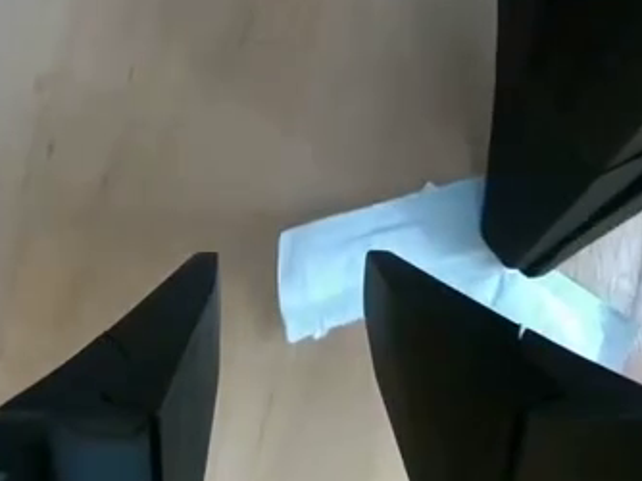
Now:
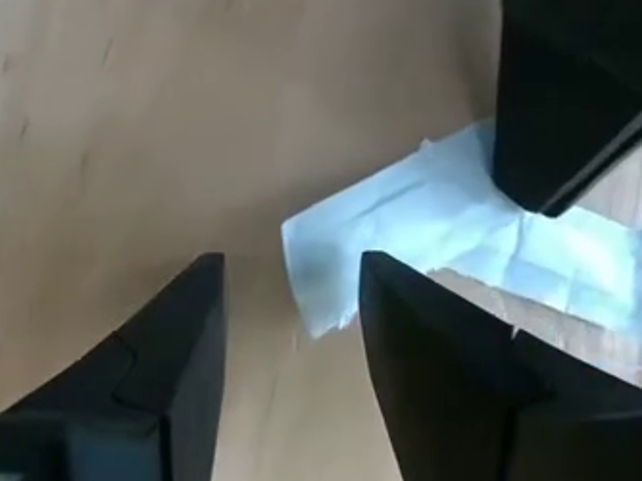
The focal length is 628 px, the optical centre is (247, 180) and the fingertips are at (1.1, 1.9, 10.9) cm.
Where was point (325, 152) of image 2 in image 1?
[324, 186]
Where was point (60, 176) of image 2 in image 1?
[82, 189]
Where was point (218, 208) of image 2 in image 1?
[223, 221]
